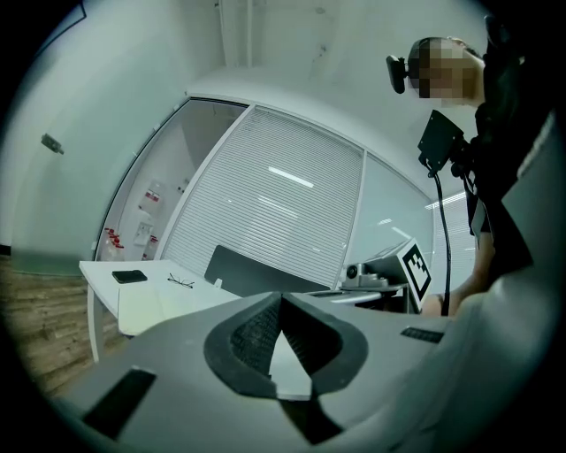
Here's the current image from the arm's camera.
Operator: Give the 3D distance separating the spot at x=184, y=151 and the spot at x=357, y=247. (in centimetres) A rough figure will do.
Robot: 271
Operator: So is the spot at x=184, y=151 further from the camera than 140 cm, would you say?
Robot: yes
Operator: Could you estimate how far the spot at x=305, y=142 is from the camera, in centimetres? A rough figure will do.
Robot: 108
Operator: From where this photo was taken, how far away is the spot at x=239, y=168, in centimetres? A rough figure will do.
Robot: 95
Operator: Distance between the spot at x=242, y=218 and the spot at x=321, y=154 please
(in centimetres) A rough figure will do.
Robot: 87
